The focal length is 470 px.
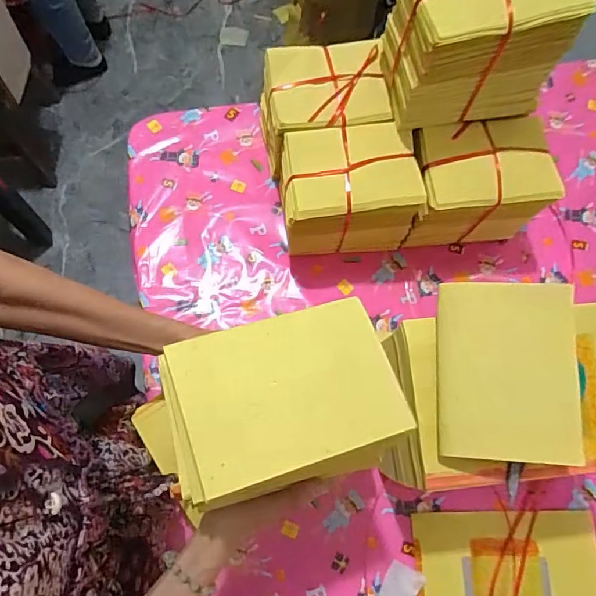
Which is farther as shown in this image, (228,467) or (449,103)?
(449,103)

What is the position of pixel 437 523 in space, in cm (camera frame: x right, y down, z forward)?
(17.6, 28.9, 59.3)

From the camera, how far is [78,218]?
1.525 metres

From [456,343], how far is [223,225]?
391 millimetres

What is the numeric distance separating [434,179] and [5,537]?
0.567 metres

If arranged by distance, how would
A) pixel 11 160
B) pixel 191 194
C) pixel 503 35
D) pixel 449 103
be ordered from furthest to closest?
pixel 11 160, pixel 191 194, pixel 449 103, pixel 503 35

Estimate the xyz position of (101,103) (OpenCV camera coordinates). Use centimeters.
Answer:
(-70.4, -68.6, 165.7)

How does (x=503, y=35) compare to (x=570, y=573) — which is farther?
(x=570, y=573)

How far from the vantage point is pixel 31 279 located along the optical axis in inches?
15.12

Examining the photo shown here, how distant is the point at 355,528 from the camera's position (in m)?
0.581

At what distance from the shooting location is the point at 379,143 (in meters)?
0.624

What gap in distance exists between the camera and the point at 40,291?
388mm

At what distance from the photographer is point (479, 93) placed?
575 millimetres

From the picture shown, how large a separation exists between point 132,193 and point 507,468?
0.616 metres

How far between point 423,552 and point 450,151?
1.634 feet

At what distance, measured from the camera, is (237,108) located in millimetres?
763

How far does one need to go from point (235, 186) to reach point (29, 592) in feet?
1.958

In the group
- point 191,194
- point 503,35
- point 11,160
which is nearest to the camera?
point 503,35

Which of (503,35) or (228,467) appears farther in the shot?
(503,35)

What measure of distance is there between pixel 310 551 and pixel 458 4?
63.0cm

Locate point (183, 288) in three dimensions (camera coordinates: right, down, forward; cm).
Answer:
(-16.9, -1.3, 67.0)

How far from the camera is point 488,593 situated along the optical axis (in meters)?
0.573

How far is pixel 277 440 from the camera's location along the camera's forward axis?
0.323 metres
